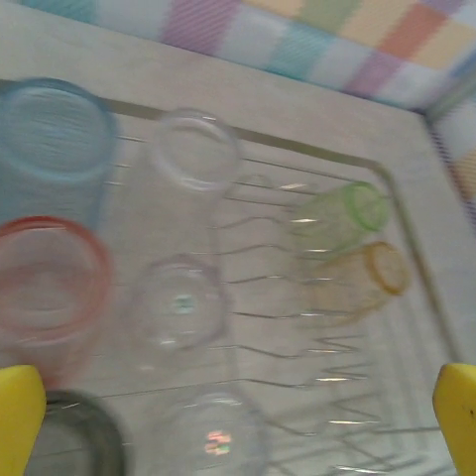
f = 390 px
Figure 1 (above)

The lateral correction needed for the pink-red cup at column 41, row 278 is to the left.
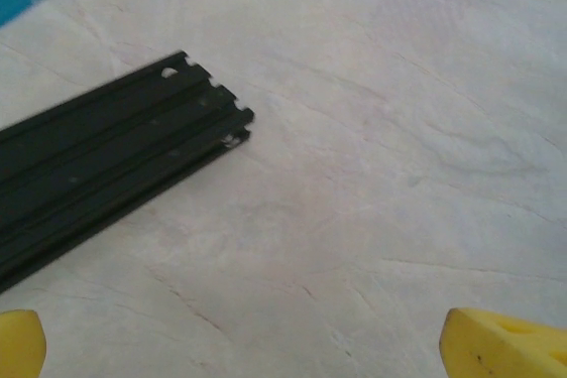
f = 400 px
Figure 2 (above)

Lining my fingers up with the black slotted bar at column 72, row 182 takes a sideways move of sixty-eight millimetres to the left.
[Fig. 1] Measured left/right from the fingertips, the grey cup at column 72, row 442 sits one hundred twenty millimetres to the left.
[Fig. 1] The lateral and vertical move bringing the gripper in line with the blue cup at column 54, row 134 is ninety-seven millimetres to the left and thirty-two millimetres up.
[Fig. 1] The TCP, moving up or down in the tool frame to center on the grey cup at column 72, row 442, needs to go one hundred eighty-six millimetres down.
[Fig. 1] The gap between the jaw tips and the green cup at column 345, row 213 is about three hundred twenty-three millimetres.
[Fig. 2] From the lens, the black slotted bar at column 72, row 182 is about one hundred fifty-nine millimetres away.
